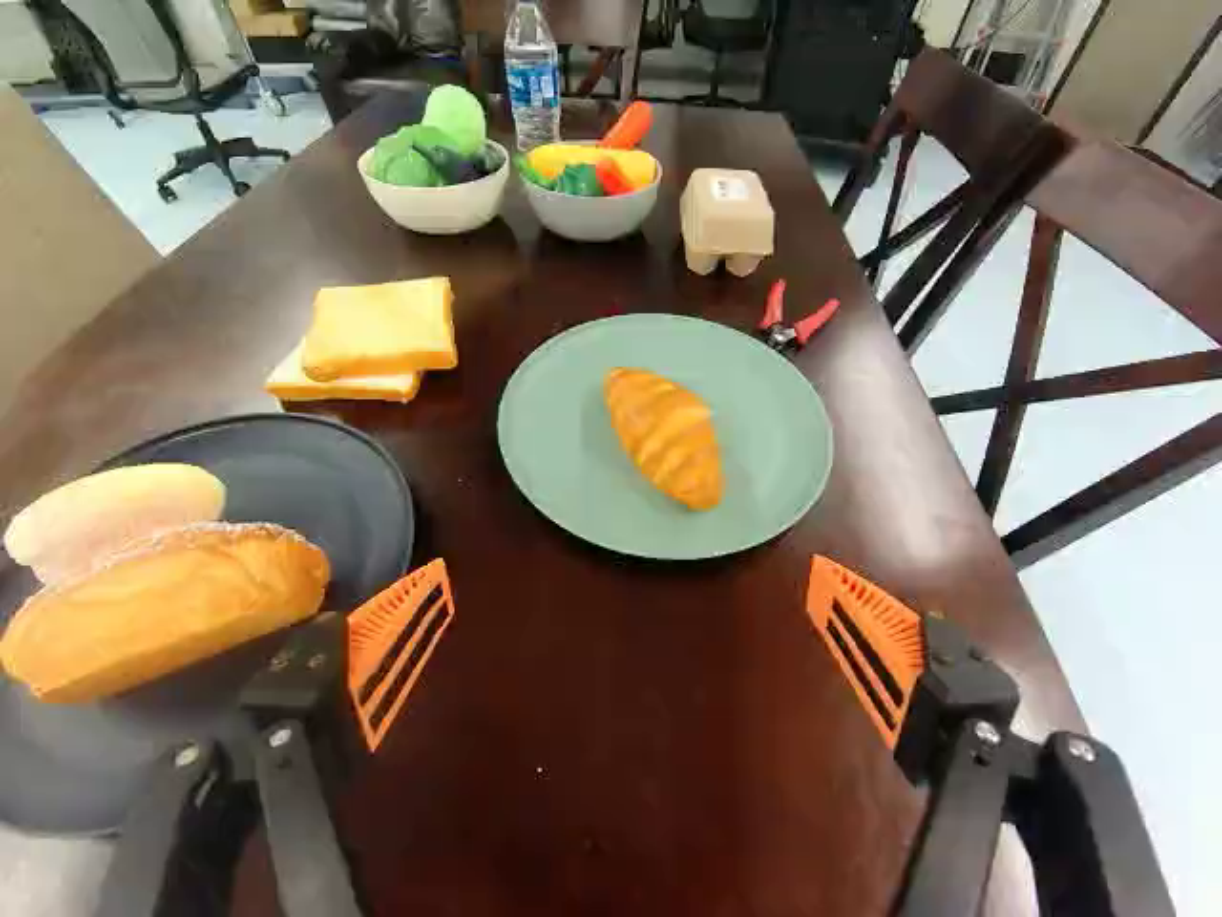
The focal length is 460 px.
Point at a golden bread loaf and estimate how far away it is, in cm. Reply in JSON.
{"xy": [188, 593], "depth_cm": 21.4}
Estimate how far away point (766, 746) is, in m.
0.237
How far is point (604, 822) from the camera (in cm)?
21.5
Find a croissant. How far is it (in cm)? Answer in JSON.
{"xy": [663, 425], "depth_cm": 31.5}
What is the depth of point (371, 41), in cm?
210.9
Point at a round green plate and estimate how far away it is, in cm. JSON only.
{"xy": [566, 459], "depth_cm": 34.1}
